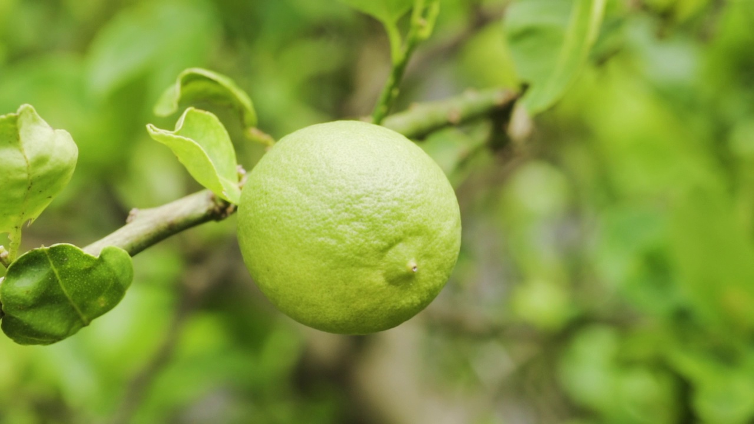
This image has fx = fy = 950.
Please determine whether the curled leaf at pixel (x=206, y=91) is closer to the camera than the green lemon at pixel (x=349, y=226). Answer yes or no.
no

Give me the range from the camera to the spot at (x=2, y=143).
0.215 m

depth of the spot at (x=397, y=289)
0.229 m

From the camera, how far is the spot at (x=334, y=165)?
0.230 m

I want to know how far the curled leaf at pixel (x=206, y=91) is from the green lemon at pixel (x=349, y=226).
0.077 m

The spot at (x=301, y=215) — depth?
0.226 m

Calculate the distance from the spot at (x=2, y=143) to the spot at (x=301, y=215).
0.069 m

